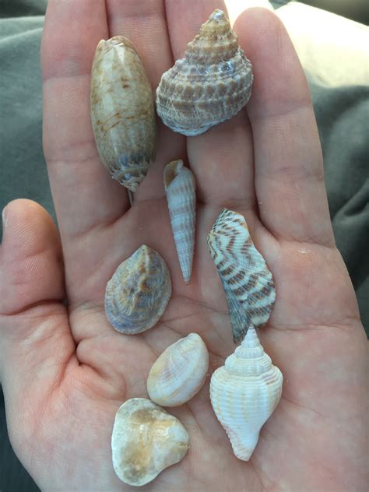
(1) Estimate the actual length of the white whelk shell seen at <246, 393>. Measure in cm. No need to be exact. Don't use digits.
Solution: four centimetres
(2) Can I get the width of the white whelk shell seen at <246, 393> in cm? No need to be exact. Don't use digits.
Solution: two centimetres
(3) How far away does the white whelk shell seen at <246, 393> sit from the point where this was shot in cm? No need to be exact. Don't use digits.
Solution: twenty-one centimetres
